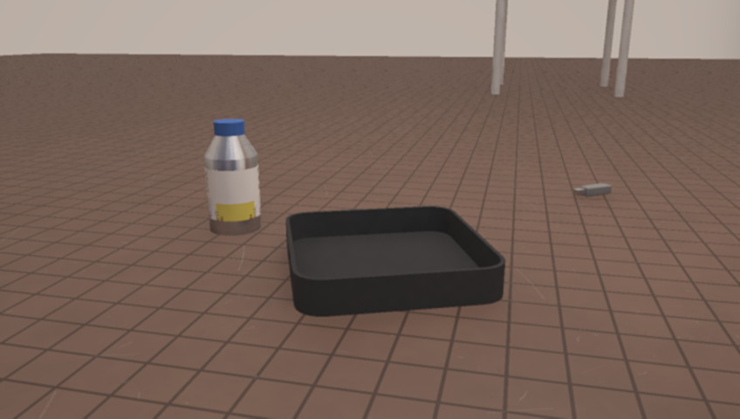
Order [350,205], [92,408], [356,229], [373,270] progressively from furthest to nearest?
1. [350,205]
2. [356,229]
3. [373,270]
4. [92,408]

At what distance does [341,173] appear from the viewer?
882 mm

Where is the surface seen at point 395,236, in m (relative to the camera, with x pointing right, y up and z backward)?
(0.025, -0.026, -0.602)

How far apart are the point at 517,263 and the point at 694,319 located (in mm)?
149

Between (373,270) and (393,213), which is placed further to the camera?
(393,213)

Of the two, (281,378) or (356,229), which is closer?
(281,378)

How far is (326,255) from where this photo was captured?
550mm

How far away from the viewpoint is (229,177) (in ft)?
1.955

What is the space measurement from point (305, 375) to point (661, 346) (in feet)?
0.754

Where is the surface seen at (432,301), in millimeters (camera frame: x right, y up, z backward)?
(46, -68, -449)

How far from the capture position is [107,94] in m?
1.983

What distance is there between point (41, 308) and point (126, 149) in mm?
657

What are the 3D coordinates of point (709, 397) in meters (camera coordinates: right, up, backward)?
(0.189, -0.105, -0.341)

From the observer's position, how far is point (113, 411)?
32.9 centimetres

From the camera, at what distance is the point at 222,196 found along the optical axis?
0.602 m

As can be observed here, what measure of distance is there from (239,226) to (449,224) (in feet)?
0.686

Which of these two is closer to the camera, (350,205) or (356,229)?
(356,229)

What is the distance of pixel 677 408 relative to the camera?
1.089 ft

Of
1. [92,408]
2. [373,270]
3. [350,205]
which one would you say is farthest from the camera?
[350,205]

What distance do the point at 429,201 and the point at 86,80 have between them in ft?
7.428

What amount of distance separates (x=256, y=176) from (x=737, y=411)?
0.447 metres

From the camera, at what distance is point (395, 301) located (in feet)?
1.457

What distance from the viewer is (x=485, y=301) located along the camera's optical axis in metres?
0.457
